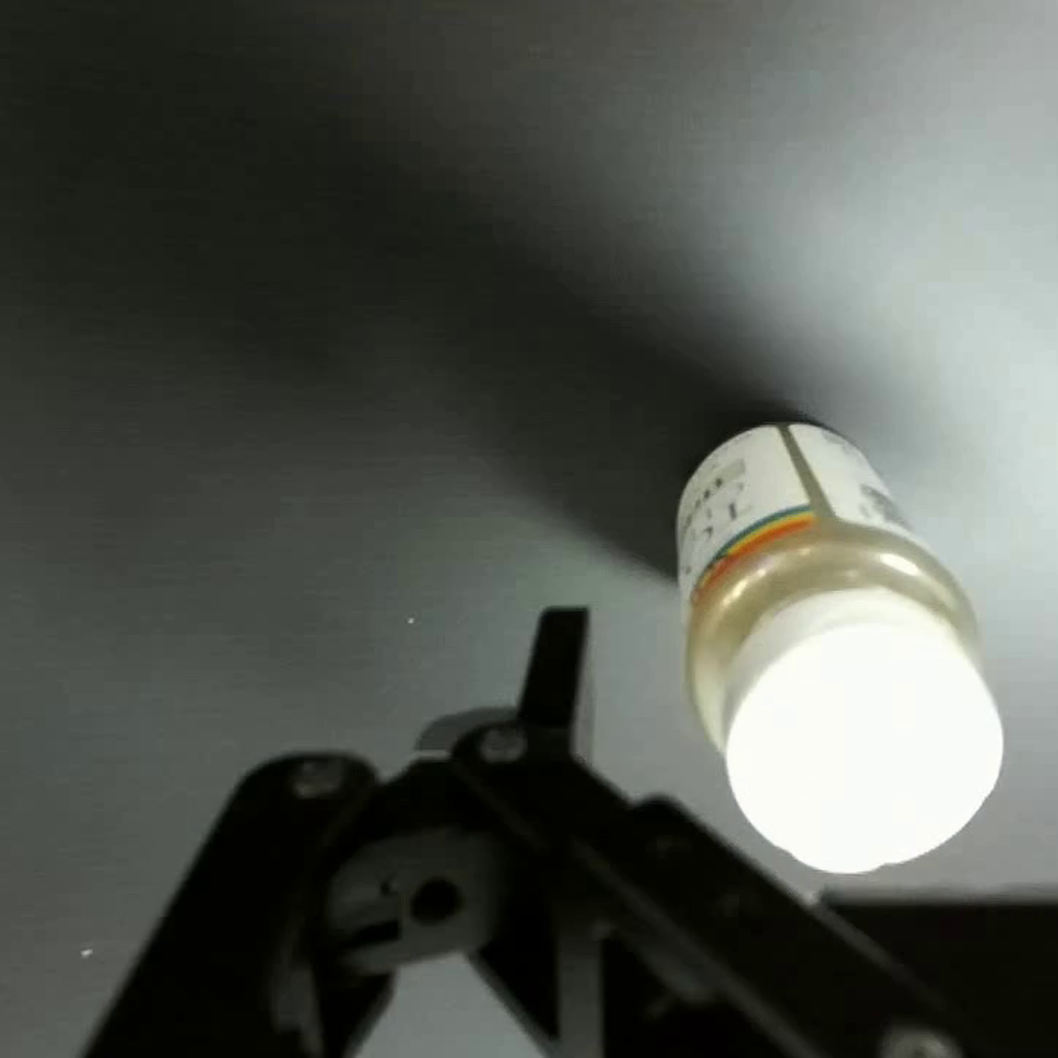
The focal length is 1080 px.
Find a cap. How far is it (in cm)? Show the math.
Pixel: (863, 750)
Endpoints: (817, 593), (897, 861)
Span in pixels = sqrt((897 - 817)^2 + (861 - 593)^2) = 280 px
Physical span: about 4.3 cm
Distance = focal length * physical span / span in pixels = 1080 * 4.3 / 280 = 16.6 cm
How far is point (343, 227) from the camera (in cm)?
23.8
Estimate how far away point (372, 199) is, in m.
0.236
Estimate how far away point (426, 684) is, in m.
0.275
